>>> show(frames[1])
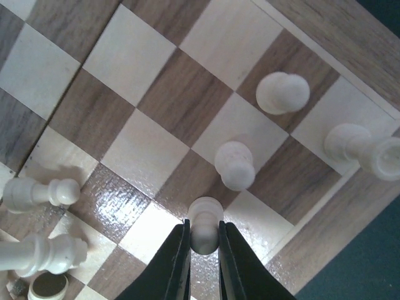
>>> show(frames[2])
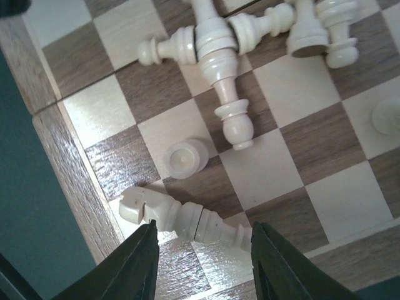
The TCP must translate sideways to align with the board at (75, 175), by 6.6 centimeters left.
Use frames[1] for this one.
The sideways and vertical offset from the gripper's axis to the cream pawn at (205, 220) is 0.0 centimeters right and 0.8 centimeters up.
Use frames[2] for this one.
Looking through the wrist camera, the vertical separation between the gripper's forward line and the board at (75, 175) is 0.5 centimeters up.
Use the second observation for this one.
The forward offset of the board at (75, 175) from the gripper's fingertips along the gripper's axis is 3.4 centimeters.
